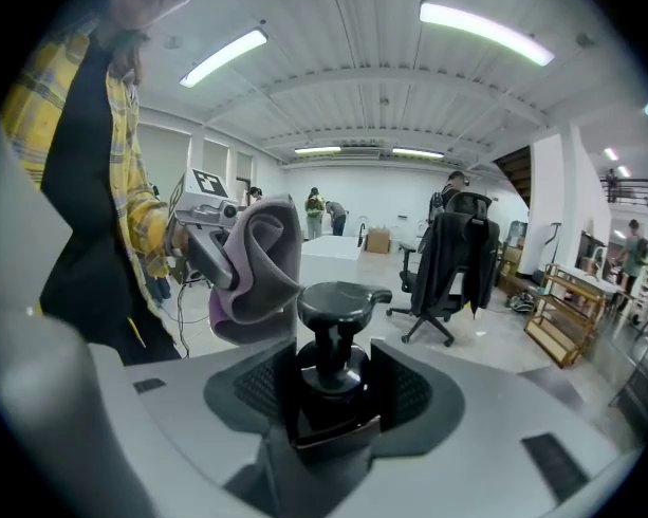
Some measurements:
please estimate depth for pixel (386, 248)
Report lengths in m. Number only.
4.22
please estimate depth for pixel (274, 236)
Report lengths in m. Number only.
0.15
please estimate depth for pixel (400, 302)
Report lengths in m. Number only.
1.74
